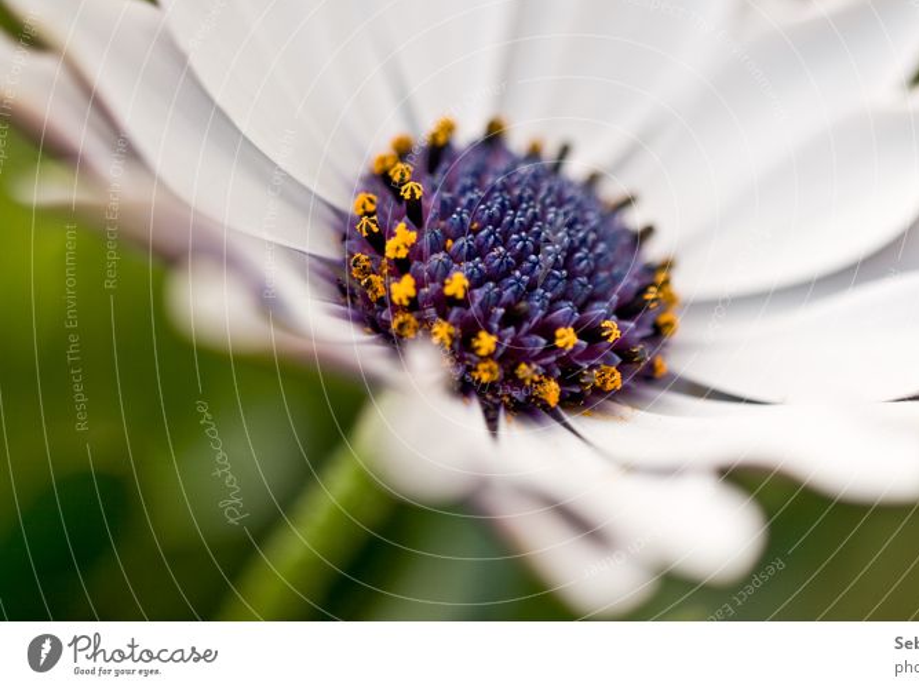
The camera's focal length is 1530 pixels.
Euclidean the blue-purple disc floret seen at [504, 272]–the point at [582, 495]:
0.009 m
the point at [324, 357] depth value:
0.055 m
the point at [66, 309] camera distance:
0.058 m
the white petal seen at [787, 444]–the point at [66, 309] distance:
0.028 m
